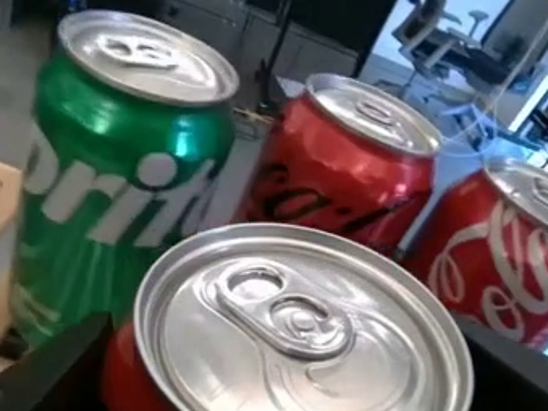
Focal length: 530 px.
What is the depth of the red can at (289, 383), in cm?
8.0
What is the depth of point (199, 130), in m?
0.15
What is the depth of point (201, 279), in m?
0.09
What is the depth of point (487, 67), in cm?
367.5
